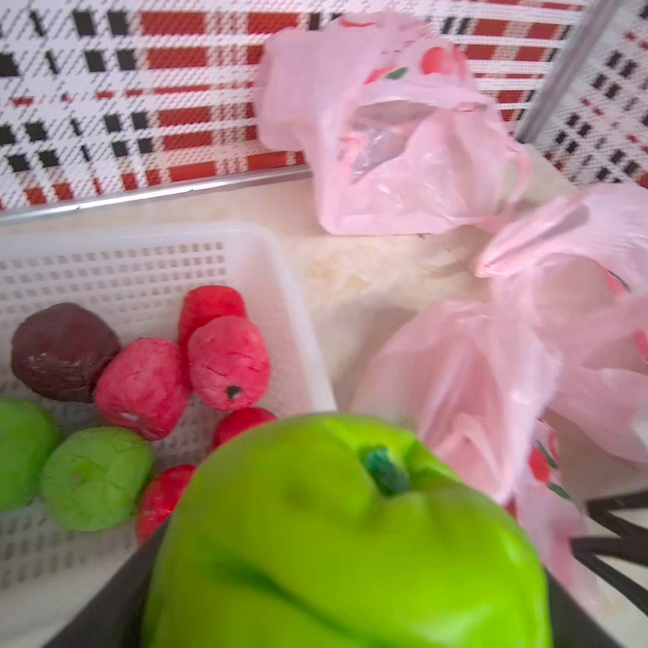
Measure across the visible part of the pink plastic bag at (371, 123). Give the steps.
Actual span ≈ 31.6 cm
Opposite edges: (258, 129), (501, 118)
Span in pixels = √((501 − 258)² + (129 − 118)²) = 243 px
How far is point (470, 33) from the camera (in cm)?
56.3
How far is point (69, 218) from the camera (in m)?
0.44
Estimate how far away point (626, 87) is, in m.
0.62
